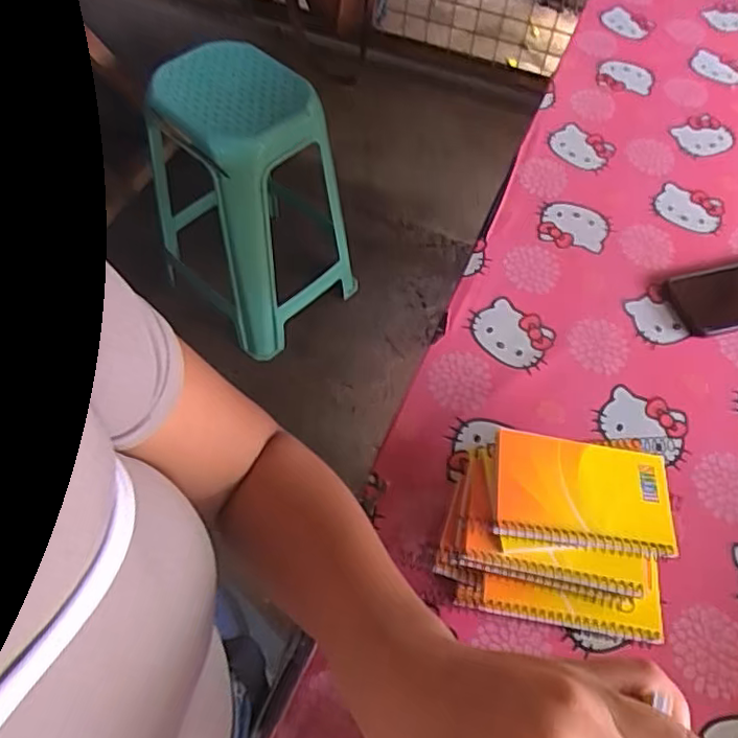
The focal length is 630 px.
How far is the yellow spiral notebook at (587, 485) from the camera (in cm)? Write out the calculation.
Edges: (495, 481), (670, 506)
True size: about 13.3 cm
Apparent size = sqrt((670 - 495)^2 + (506 - 481)^2) = 177 px
Depth = focal length * true size / apparent size = 630 * 13.3 / 177 = 47.3 cm
